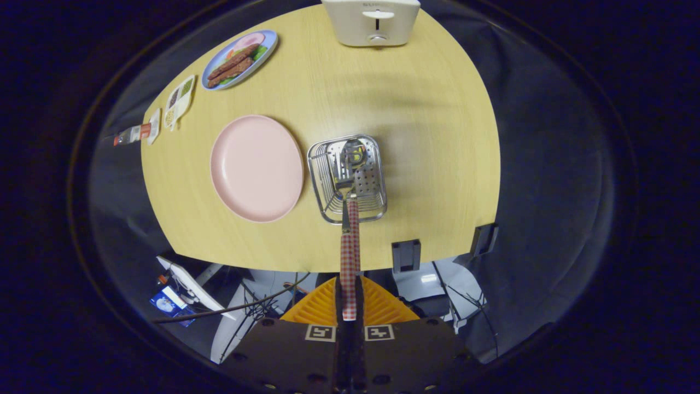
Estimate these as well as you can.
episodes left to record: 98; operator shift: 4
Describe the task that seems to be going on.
The gripper seems to be putting a checkered-handled utensil into a metal basket or taking it out.
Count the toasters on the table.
There is one toaster on the table.
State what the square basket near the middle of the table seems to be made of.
It seems to be made of shiny metal.
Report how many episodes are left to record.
There are 98 episodes left to record.
Checking: how far is the spot at <364, 181> from my camera right now? Tell me briefly.
Depth: 27.4 centimeters.
